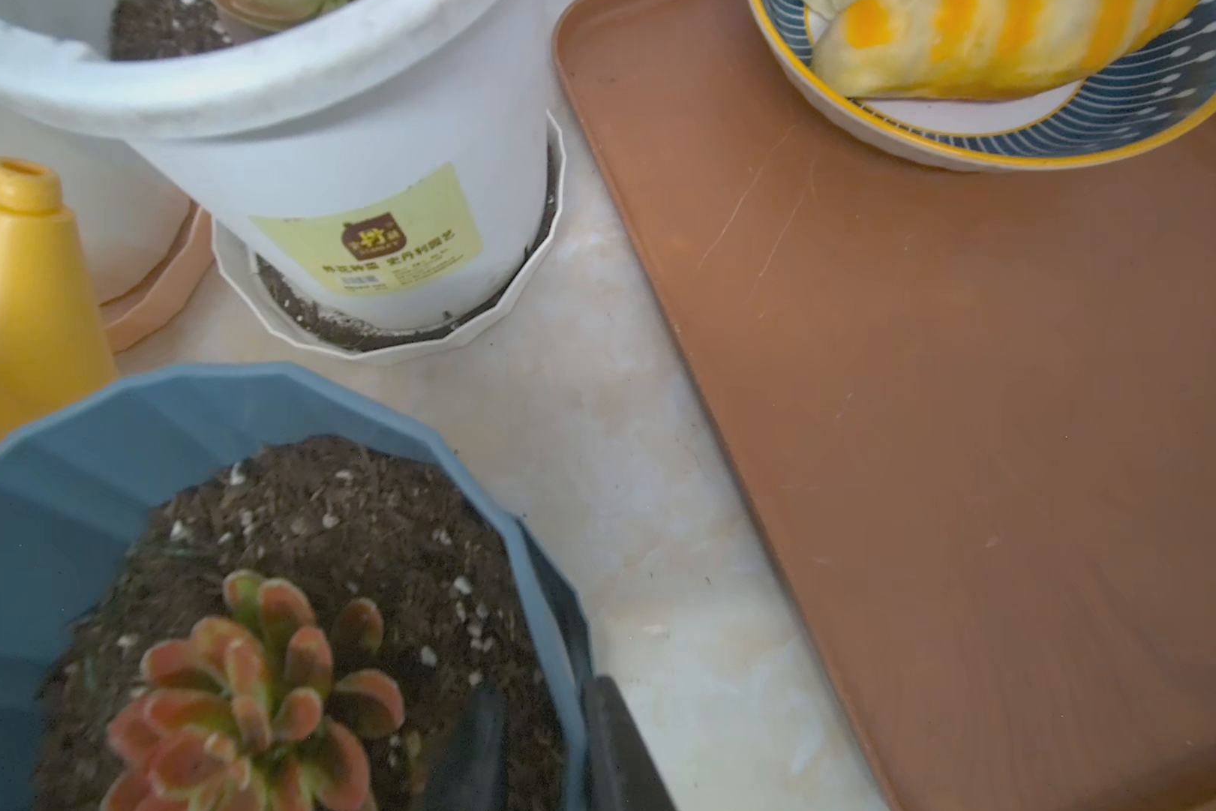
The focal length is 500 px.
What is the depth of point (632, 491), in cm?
20.6
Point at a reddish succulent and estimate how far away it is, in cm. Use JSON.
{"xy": [238, 743], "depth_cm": 10.0}
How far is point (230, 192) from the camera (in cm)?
12.5
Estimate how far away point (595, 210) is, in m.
0.24
